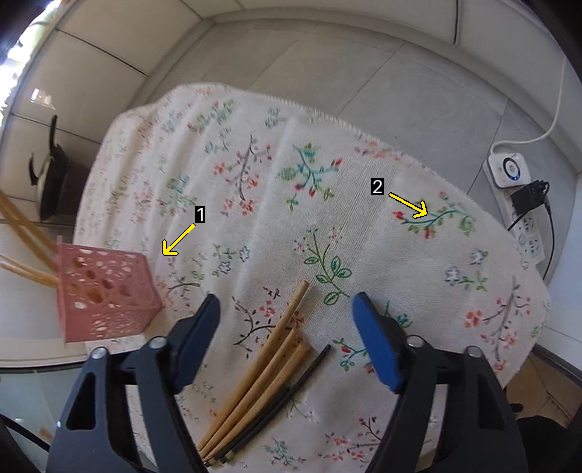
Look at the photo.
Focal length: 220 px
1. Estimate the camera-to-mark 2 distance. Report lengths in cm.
10.4 cm
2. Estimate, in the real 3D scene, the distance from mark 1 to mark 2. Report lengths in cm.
20.9 cm
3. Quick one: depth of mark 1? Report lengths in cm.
18.8 cm
